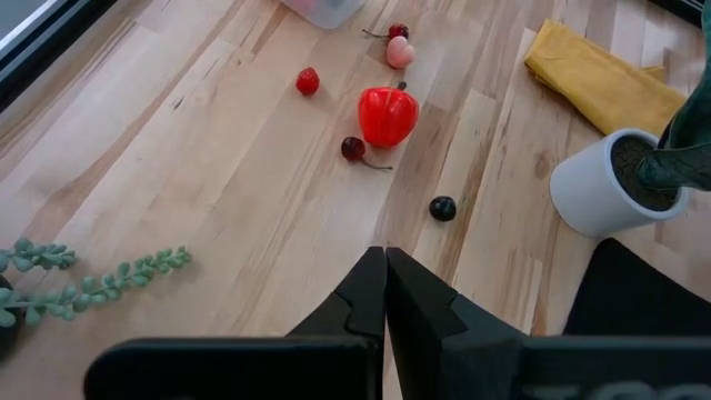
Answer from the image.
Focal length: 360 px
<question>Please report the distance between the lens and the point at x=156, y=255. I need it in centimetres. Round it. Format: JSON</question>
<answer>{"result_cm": 28}</answer>
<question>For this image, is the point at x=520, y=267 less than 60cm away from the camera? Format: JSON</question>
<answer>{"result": true}</answer>
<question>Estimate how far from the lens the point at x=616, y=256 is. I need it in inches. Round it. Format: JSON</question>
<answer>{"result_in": 15}</answer>
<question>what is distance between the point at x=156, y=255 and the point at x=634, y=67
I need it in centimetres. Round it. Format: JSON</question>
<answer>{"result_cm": 61}</answer>
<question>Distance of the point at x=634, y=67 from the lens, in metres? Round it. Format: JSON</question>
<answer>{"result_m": 0.48}</answer>
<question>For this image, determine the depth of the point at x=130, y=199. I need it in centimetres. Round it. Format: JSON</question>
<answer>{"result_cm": 29}</answer>
